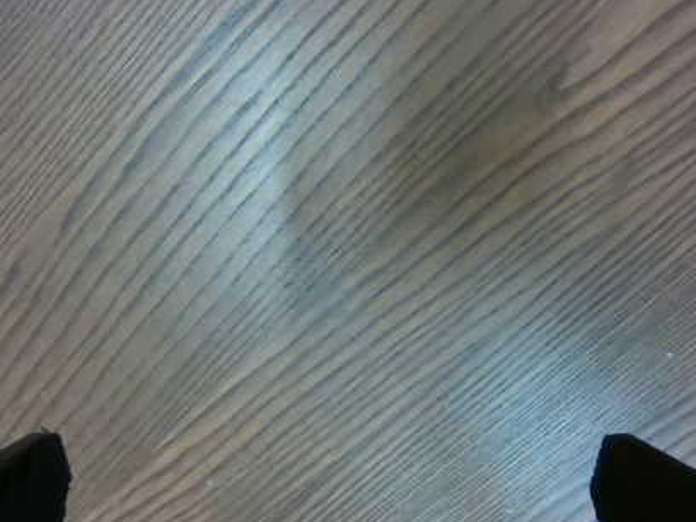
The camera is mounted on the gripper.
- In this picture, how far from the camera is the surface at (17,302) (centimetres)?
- Approximately 27.7cm.
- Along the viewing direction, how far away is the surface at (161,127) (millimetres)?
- Approximately 253mm.
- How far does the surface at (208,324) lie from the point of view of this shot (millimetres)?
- Approximately 277mm.
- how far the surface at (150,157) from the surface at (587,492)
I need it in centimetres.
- Approximately 28.0cm.
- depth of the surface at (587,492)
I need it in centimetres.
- Approximately 29.6cm.
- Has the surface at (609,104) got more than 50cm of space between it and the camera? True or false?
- False.
